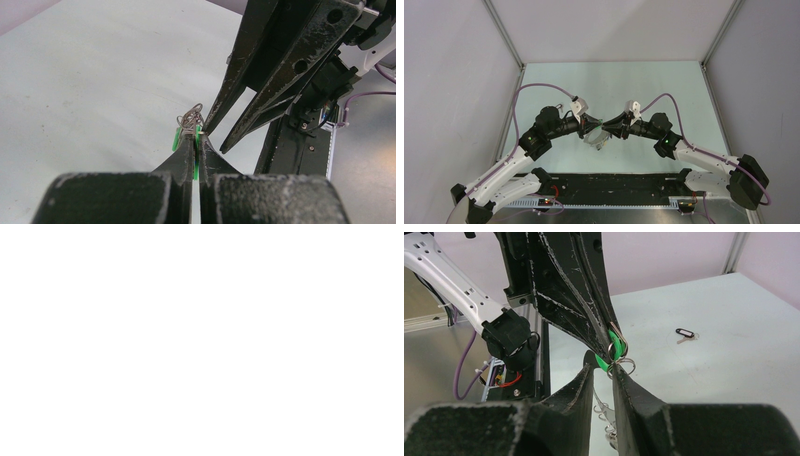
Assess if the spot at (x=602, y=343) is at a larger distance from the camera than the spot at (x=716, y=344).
No.
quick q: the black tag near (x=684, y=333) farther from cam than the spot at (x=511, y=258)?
Yes.
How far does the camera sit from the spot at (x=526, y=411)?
Estimated at 0.033 metres.
